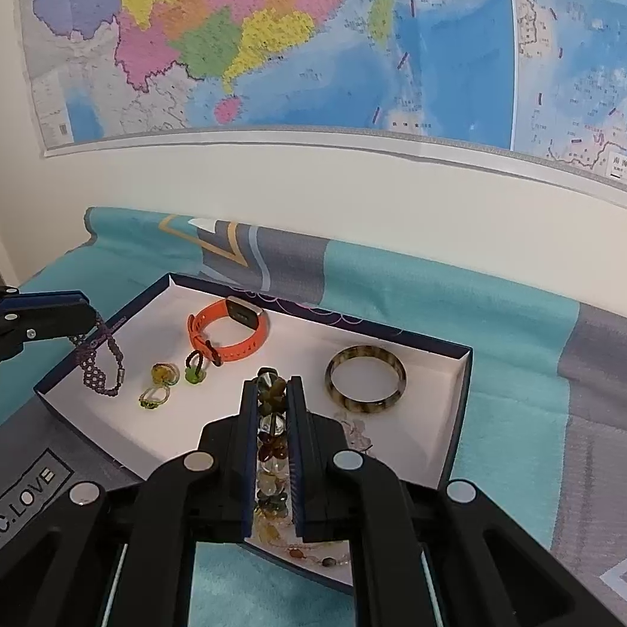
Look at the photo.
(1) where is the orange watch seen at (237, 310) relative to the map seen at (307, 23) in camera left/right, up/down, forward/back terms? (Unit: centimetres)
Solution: Left: 6.1cm; down: 24.7cm; forward: 7.9cm
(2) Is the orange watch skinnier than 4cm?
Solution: Nope
